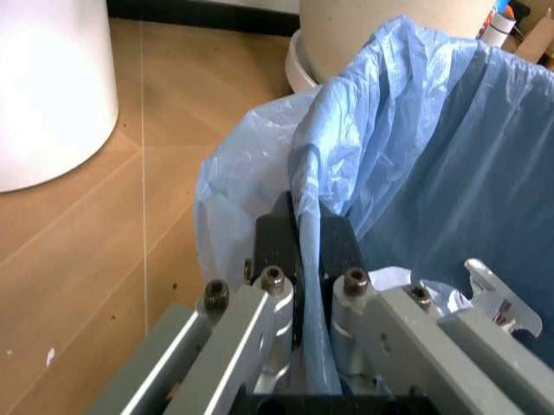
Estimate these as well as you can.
Question: Do you think the point at (x=473, y=130) or the point at (x=360, y=78) is closer to the camera? Use a full sentence.
Answer: Of the point at (x=473, y=130) and the point at (x=360, y=78), nearest the camera position is the point at (x=360, y=78).

Question: Quick one: depth of the point at (x=551, y=109) (meters)? Use a full sentence.
Answer: From where the picture was taken, the point at (x=551, y=109) is about 0.157 meters away.

Question: The point at (x=113, y=188) from the point at (x=473, y=130), distance (meters)? Use a full sentence.
Answer: The distance of the point at (x=113, y=188) from the point at (x=473, y=130) is about 0.533 meters.

Question: How far does the camera sit from the point at (x=113, y=188) (meters)? Use a full sentence.
Answer: Relative to the camera, the point at (x=113, y=188) sits at a depth of 0.504 meters.

Question: what is distance of the point at (x=110, y=356) to the camera
Answer in meters. Use a full sentence.
Answer: Relative to the camera, the point at (x=110, y=356) sits at a depth of 0.367 meters.

Question: Please tell me the depth of the point at (x=408, y=143) as seen from the camera. Answer in meters. Use a full sentence.
Answer: From where the picture was taken, the point at (x=408, y=143) is about 0.168 meters away.

